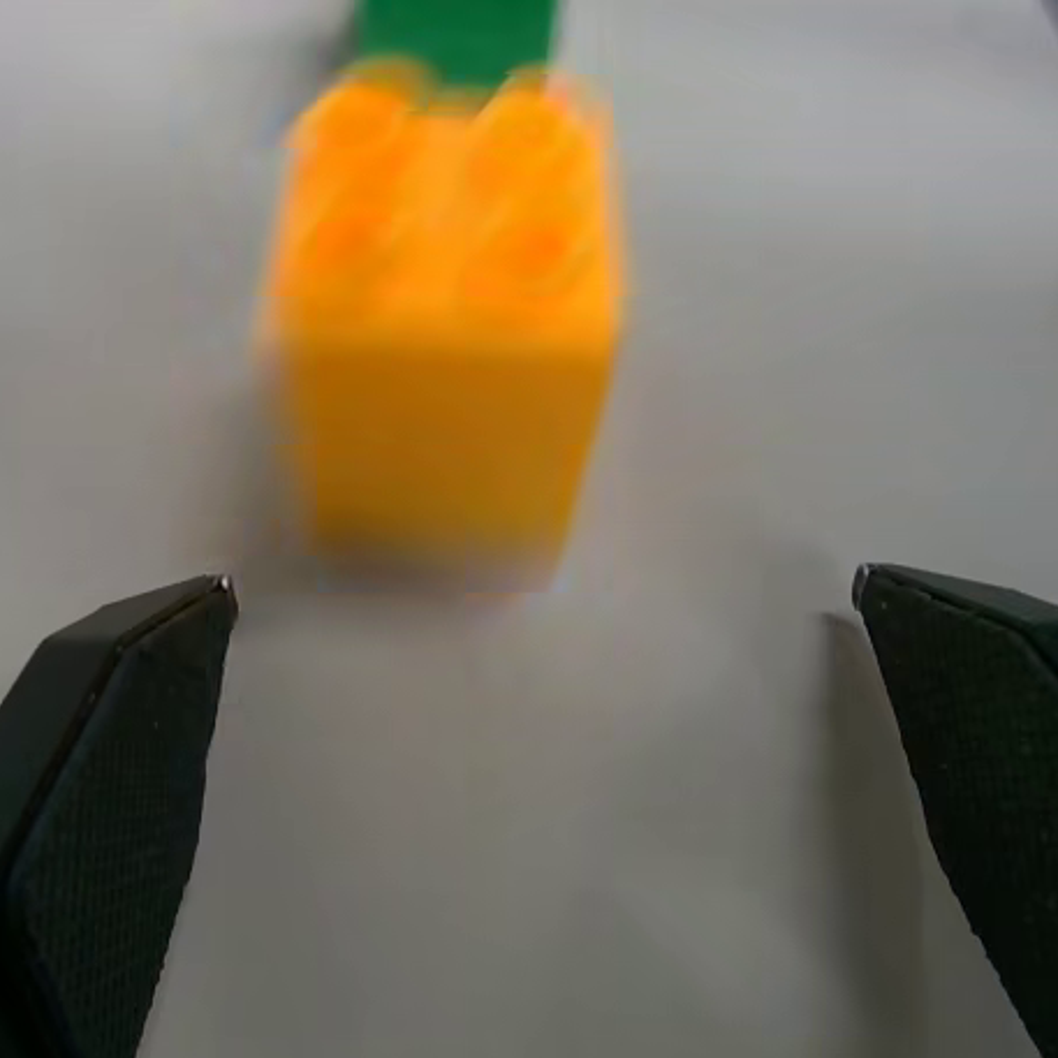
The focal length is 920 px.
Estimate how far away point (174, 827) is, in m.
0.079
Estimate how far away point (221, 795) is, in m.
0.088
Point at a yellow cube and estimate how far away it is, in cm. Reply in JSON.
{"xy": [447, 276], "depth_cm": 8.1}
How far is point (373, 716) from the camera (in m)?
0.093
